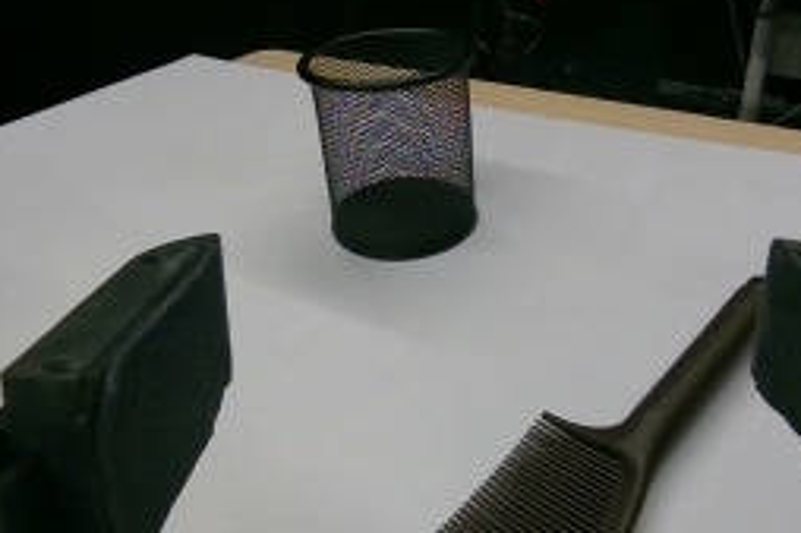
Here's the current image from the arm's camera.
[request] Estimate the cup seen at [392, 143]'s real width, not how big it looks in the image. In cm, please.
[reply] 7.5
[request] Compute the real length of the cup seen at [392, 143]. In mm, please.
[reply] 126
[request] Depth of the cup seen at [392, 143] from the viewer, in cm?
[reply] 32.7
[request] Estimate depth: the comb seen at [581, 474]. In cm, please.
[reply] 22.8
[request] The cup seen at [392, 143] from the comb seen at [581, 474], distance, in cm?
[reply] 17.2
